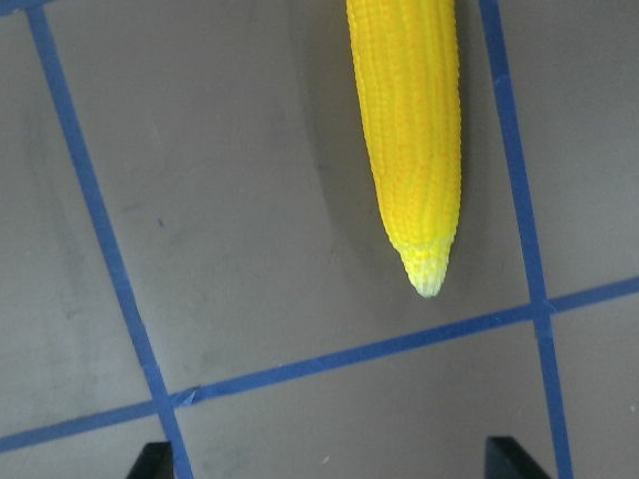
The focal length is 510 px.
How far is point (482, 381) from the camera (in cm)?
32.0
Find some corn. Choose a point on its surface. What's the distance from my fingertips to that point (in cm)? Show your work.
Where the fingertips would meet: pixel (326, 451), depth ≈ 16.0 cm
Corn: pixel (404, 44), depth ≈ 23.7 cm
Forward = object depth - fingertip depth = 23.7 - 16.0 = 7.7 cm
Right of the fingertips ≈ 4.2 cm
Down from the fingertips ≈ -16.0 cm
Straight-line distance = √(forward² + right² + down²) = √(7.7² + 4.2² + (-16.0)²) = 18.2 cm
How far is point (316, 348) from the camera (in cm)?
31.2
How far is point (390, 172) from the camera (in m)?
0.257
